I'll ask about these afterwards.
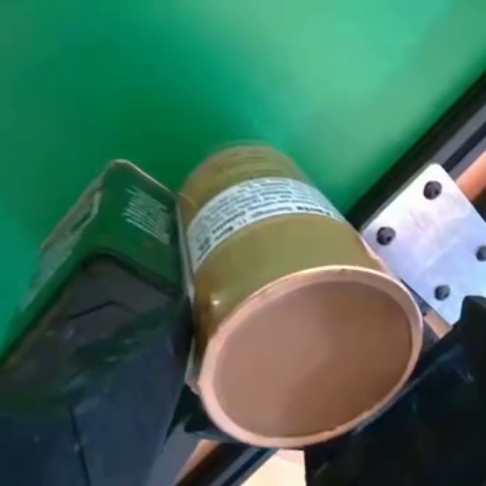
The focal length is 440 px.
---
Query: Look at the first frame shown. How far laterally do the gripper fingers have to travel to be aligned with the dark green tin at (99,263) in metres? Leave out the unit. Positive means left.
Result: 0.061
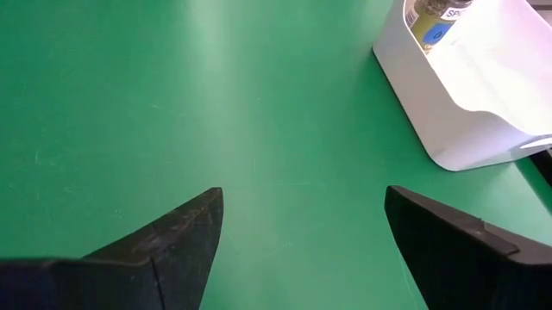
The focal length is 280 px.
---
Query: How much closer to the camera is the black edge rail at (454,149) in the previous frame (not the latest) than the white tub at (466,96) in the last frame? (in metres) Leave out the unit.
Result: 0.120
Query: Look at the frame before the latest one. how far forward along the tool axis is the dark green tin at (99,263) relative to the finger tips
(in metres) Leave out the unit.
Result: 0.011
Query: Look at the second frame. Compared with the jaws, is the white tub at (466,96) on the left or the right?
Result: right
